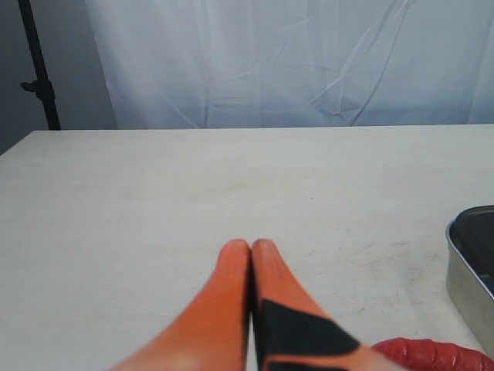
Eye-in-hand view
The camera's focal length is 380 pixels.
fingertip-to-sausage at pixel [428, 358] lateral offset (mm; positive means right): 125
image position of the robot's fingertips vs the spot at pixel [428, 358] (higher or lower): higher
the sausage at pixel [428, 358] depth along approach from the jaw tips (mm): 102
